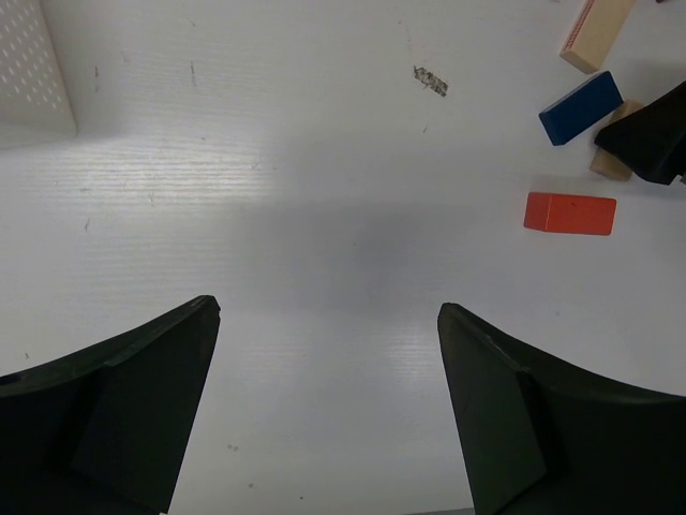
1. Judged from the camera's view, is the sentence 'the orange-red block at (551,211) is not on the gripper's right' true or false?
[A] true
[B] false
[B] false
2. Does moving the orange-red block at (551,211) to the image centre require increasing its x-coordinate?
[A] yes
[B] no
[B] no
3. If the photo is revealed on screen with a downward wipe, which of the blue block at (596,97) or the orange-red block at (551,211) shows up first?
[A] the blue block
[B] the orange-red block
[A] the blue block
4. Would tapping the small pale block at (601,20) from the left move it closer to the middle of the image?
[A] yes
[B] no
[B] no
